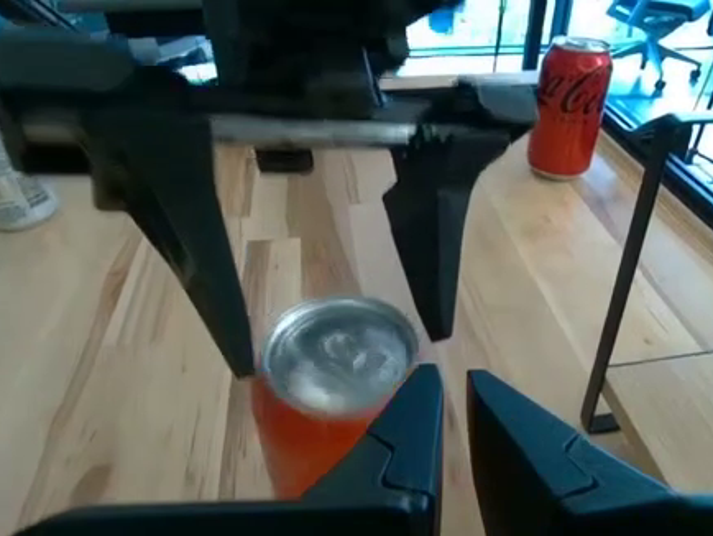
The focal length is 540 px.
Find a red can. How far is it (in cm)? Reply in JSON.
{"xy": [575, 68], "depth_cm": 47.3}
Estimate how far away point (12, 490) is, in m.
0.271
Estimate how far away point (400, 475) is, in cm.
6.3
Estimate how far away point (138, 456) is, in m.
0.288
